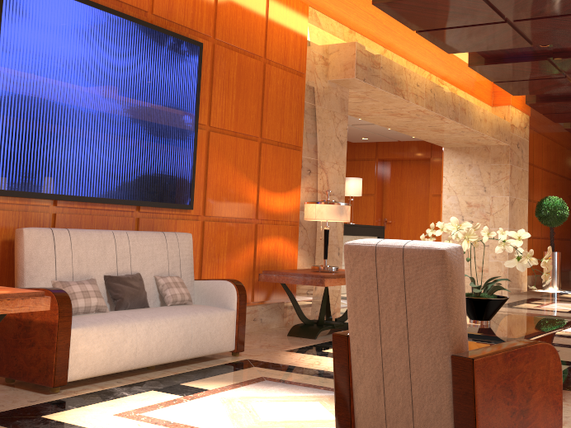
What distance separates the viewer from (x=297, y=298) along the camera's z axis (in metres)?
7.91

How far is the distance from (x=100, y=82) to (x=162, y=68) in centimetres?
69

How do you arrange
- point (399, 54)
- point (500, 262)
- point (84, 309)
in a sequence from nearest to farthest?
point (84, 309) → point (399, 54) → point (500, 262)

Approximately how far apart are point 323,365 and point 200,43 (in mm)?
2901

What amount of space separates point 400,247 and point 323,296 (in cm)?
416

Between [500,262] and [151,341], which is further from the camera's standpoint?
[500,262]

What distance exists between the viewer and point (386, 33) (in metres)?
9.58

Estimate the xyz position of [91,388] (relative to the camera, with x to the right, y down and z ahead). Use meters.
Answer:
(-1.16, 1.03, 4.54)

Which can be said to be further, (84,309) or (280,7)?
(280,7)

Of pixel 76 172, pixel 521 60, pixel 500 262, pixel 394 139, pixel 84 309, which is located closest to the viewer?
pixel 84 309

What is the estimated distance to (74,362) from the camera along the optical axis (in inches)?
175

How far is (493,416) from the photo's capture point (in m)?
2.58

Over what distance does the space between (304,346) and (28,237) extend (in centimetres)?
264

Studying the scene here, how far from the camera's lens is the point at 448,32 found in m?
8.00

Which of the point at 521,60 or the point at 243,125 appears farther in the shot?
the point at 521,60

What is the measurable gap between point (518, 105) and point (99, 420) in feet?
38.3

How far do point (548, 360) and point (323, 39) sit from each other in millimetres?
6046

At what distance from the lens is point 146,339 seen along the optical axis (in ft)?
16.0

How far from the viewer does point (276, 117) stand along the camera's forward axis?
7408 millimetres

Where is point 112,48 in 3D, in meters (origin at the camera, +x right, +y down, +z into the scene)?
(-1.29, -1.24, 5.48)

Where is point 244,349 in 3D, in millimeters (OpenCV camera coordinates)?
(-332, 1110, 6162)

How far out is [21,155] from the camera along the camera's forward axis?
4862mm

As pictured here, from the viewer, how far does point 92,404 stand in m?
4.14
